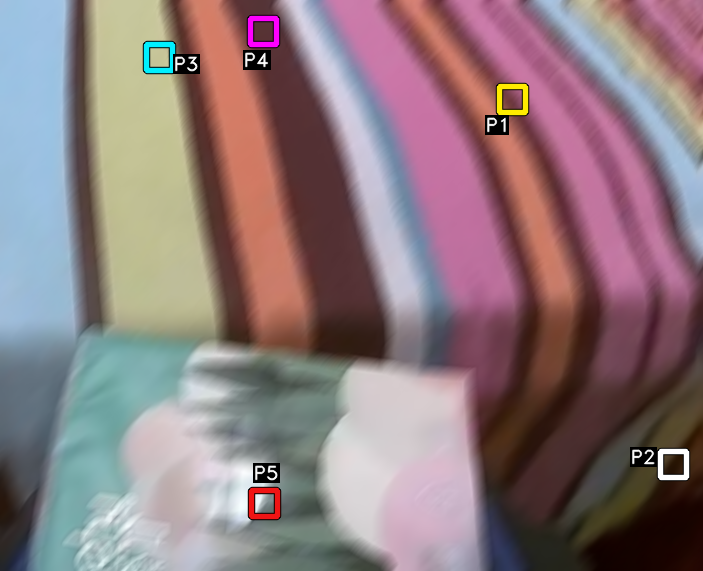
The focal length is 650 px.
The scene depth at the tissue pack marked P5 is 0.089 m.
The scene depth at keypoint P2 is 0.358 m.
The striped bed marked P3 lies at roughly 0.211 m from the camera.
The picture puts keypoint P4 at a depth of 0.235 m.
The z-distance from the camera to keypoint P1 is 0.254 m.
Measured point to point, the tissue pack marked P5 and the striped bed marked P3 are 0.175 m apart.
